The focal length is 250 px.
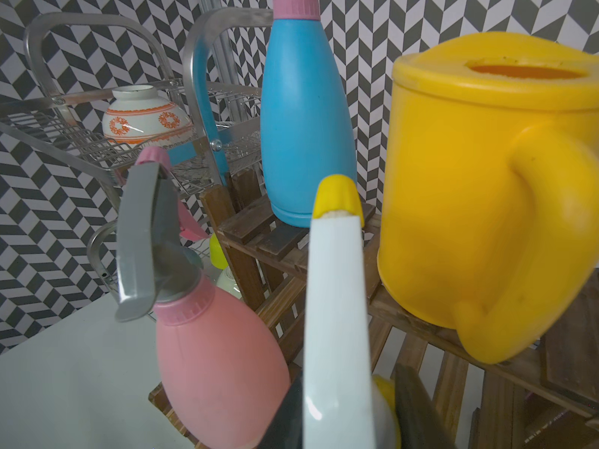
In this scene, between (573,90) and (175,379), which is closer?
(573,90)

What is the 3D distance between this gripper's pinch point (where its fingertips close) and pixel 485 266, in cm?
7.8

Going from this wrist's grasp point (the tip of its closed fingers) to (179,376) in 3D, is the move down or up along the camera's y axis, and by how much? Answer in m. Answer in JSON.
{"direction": "down", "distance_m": 0.031}

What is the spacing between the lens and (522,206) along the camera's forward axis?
0.083m

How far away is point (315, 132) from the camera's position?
185 millimetres

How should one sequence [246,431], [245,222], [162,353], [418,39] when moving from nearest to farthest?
[162,353] < [246,431] < [245,222] < [418,39]

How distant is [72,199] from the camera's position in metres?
0.519

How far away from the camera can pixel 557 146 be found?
69 mm

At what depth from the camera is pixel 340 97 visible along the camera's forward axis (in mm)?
187

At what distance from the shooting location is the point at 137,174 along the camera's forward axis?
13.7 centimetres

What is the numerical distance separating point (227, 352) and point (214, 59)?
61.5 cm

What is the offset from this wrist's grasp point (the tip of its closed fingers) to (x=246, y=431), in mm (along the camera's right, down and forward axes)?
(-58, 91, 101)

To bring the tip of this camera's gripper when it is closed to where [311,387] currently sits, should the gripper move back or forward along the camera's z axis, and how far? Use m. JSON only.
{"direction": "back", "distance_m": 0.041}

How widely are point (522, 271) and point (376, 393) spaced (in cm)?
6.8

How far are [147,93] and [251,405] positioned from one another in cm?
37.0

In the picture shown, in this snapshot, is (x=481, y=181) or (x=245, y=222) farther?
(x=245, y=222)

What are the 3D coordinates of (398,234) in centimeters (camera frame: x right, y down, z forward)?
(5.7, 0.6, 13.5)

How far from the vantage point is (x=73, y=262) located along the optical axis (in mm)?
550

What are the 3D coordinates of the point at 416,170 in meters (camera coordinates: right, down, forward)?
(0.054, -0.023, 0.109)

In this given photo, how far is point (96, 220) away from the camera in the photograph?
552 mm

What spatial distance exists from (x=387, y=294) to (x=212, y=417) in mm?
143

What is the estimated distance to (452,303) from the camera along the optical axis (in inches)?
4.99

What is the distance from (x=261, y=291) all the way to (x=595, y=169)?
1.000 ft

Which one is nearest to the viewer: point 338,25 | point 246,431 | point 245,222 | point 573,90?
point 573,90

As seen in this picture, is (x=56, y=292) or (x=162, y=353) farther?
(x=56, y=292)

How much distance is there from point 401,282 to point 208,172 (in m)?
0.199

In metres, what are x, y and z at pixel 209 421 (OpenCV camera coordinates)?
(-0.060, 0.126, 0.177)
